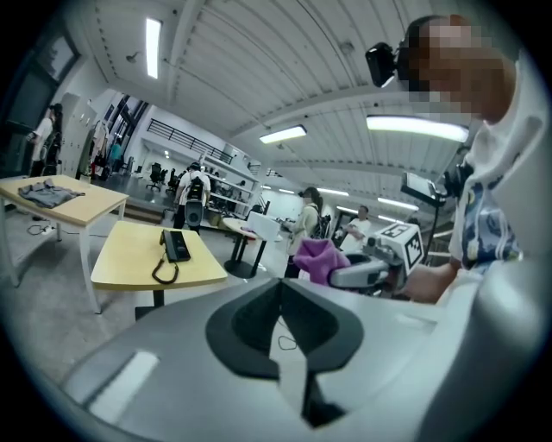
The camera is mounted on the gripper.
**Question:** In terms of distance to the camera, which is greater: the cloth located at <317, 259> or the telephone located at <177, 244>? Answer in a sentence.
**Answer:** Between the telephone located at <177, 244> and the cloth located at <317, 259>, the one that lies farther from the camera is the telephone.

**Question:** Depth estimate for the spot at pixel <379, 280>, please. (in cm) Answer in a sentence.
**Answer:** Relative to the camera, the spot at pixel <379, 280> sits at a depth of 16 centimetres.

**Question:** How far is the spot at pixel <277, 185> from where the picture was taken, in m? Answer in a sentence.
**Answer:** In this image, the depth of the spot at pixel <277, 185> is roughly 5.54 metres.

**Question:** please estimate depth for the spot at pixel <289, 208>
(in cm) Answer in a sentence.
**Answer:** The range from the camera to the spot at pixel <289, 208> is 561 centimetres.

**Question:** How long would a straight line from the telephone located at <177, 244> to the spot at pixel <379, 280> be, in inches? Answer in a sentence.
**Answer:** The vector from the telephone located at <177, 244> to the spot at pixel <379, 280> has a length of 32 inches.

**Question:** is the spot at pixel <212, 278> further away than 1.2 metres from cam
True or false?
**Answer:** false

